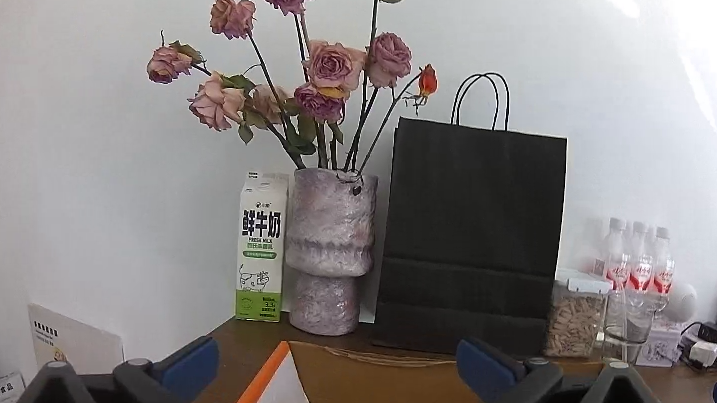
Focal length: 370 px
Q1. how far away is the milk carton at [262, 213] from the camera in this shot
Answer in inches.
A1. 21.9

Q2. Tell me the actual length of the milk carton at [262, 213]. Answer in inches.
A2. 9.0

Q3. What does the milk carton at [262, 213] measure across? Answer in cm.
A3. 7.0

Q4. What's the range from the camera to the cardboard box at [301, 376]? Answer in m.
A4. 0.332

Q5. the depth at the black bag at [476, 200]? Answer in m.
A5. 0.491

